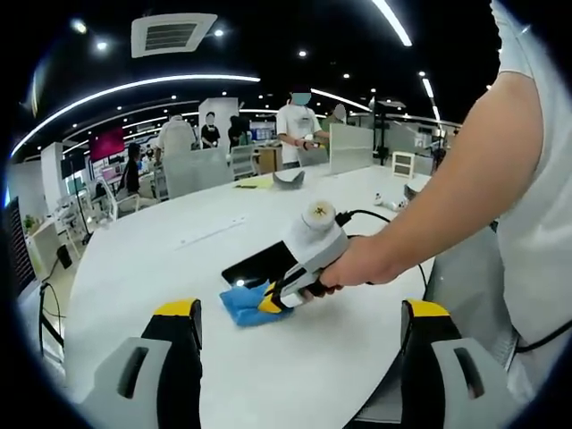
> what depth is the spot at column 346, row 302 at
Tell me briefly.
The camera is 0.322 meters from the spot at column 346, row 302.
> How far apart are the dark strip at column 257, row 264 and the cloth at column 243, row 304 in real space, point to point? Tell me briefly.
Somewhere around 0.138 meters.
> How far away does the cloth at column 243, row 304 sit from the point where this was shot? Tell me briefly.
That's 0.291 meters.
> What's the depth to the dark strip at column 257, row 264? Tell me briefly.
Its depth is about 0.423 meters.
